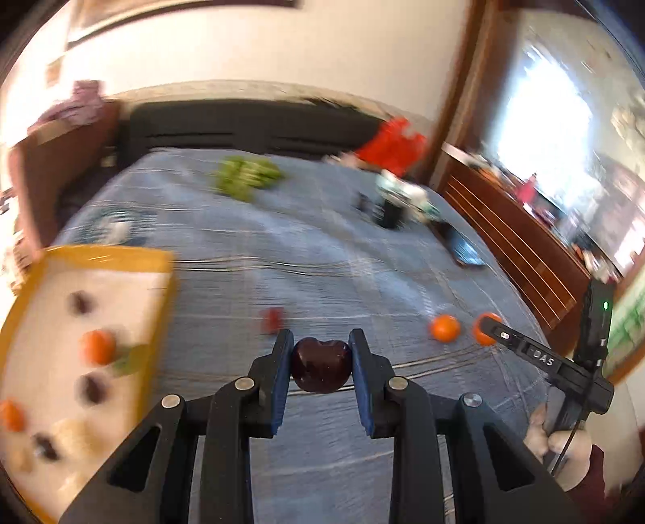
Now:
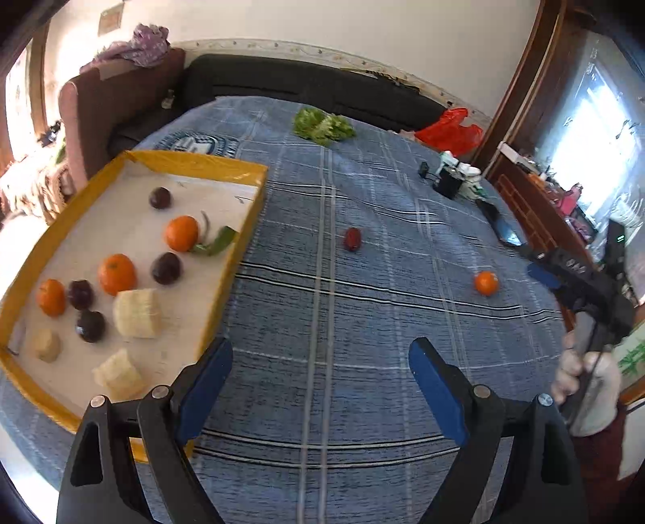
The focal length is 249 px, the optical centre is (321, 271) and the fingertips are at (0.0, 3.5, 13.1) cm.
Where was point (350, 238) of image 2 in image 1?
[271, 319]
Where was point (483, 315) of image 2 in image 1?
[445, 368]
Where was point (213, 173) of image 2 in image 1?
[125, 265]
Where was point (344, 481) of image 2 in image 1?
out of view
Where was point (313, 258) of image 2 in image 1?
[230, 355]
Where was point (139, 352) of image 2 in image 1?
[90, 471]
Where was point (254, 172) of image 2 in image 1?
[161, 260]
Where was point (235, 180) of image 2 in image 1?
[146, 270]
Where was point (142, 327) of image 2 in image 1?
[83, 454]
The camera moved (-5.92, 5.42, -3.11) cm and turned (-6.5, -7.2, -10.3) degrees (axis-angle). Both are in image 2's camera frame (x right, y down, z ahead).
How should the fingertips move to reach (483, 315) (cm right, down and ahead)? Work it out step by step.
Match in image 1: (445, 368)
Lens distortion: too large to triangulate
Depth ≈ 27.6 cm
Right of the camera ≈ 21.6 cm
Down from the camera ≈ 5.9 cm
Offset = (right, down, depth) - fingertips = (21.6, 5.9, 27.6) - (0.0, 3.5, 13.1) = (21.6, 2.4, 14.5) cm
Between the fingers? no
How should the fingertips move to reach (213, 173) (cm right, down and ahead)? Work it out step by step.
Match in image 1: (125, 265)
Lens distortion: too large to triangulate
Depth ≈ 28.8 cm
Right of the camera ≈ -14.3 cm
Down from the camera ≈ -12.9 cm
Offset = (right, down, depth) - fingertips = (-14.3, -12.9, 28.8) - (0.0, 3.5, 13.1) = (-14.3, -16.4, 15.7) cm
Between the fingers? no
